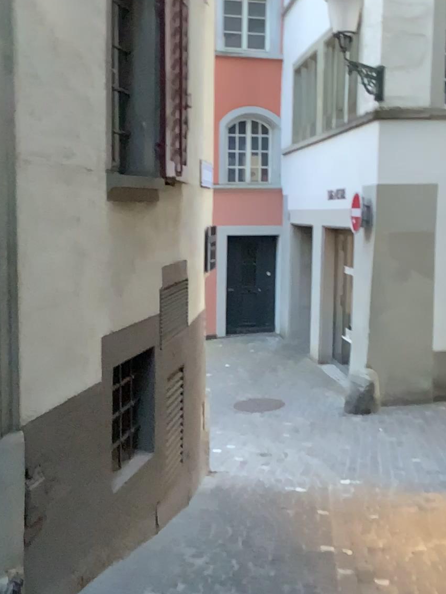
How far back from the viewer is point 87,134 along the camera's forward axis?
12.8ft

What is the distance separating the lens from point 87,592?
3938mm

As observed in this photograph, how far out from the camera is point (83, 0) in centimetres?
385

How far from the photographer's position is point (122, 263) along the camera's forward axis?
4655mm

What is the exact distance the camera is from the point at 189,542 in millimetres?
4982

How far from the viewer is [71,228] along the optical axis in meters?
3.71

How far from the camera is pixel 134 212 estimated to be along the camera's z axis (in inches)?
188

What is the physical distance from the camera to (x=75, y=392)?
3906 mm

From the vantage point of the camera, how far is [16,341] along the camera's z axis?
3.25 metres
